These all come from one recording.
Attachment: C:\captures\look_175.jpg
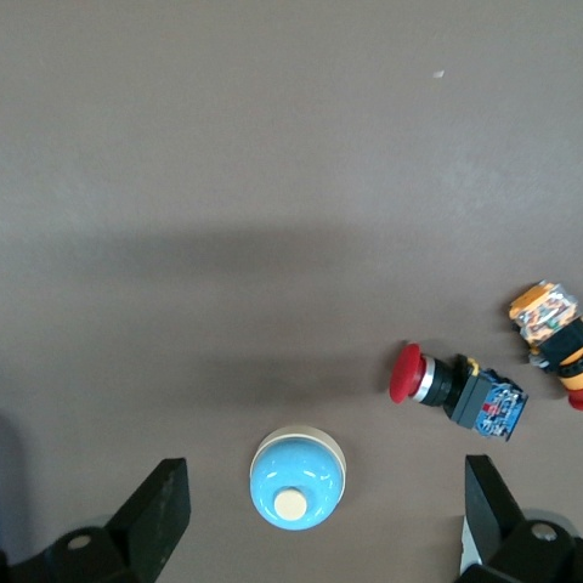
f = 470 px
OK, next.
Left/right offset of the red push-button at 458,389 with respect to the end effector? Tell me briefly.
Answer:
7.3 centimetres to the right, more or less.
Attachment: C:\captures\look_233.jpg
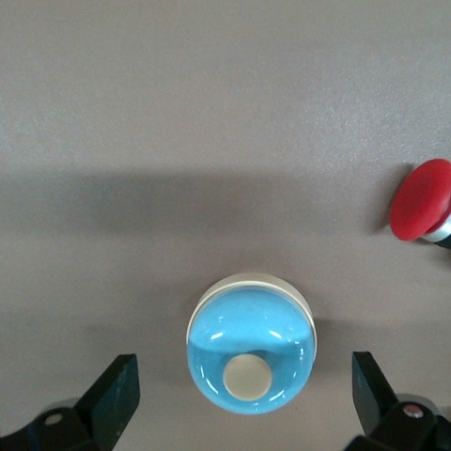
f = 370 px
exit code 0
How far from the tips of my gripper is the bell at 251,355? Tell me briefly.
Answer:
Around 1.8 centimetres, I'd say.
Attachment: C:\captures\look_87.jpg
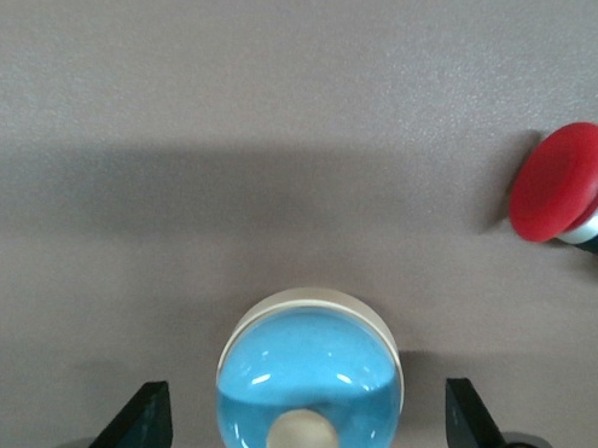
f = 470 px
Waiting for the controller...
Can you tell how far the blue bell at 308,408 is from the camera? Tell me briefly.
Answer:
13.1 centimetres.
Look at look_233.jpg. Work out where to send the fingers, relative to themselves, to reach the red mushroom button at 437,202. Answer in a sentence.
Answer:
The red mushroom button at 437,202 is 7.8 centimetres to the right, 7.1 centimetres up and 1.1 centimetres back.
